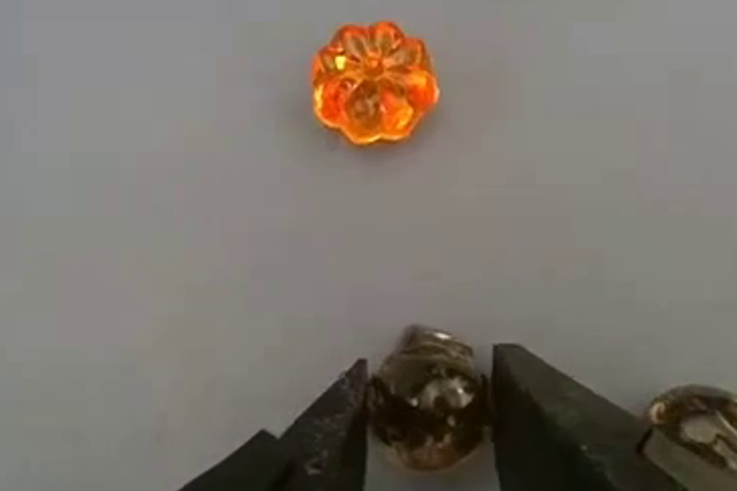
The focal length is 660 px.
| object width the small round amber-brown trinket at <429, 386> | 1.9 cm. |
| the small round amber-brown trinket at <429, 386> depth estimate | 9.6 cm. |
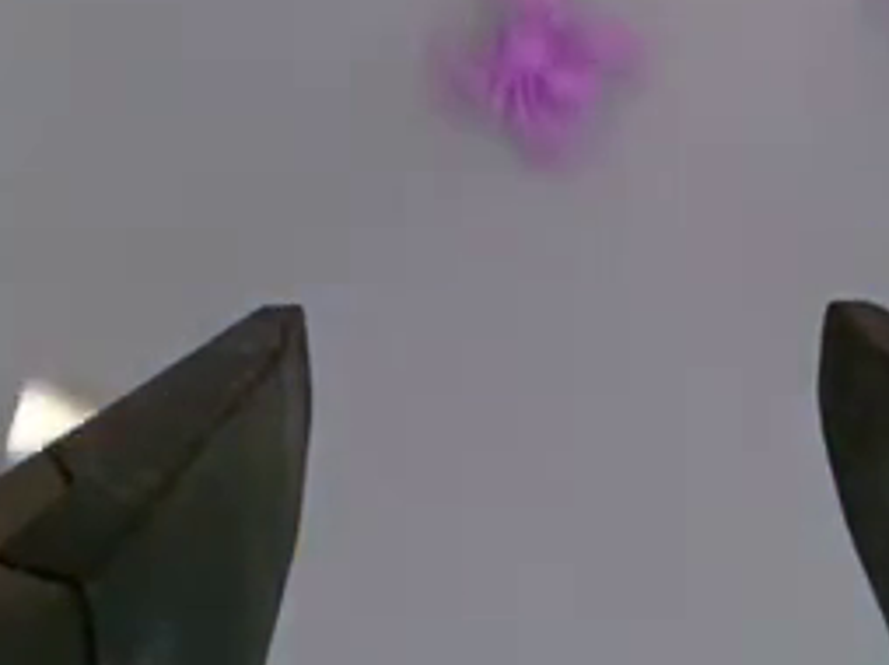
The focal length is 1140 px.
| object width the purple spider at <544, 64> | 2.2 cm. |
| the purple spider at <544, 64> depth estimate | 18.0 cm. |
